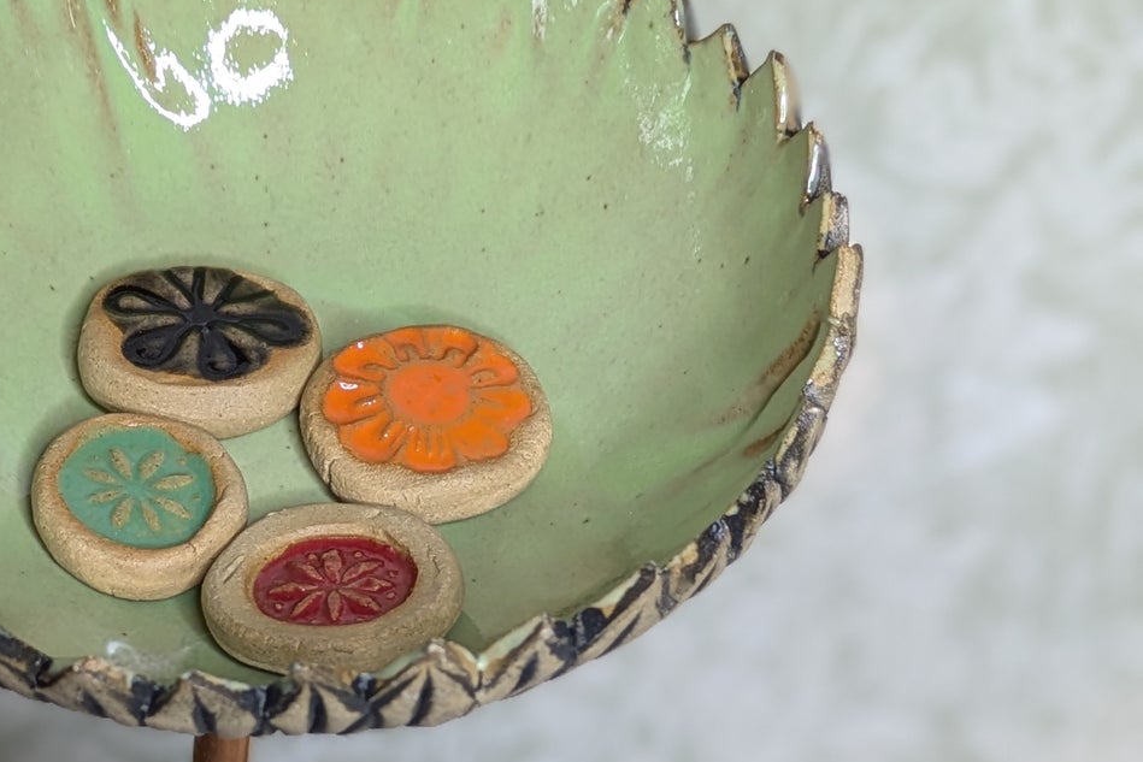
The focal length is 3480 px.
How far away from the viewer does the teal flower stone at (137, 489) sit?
0.556 m or so.
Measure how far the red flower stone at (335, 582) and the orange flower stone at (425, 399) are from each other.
Close to 0.037 m.
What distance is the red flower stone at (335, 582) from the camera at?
I'd estimate 0.547 m.
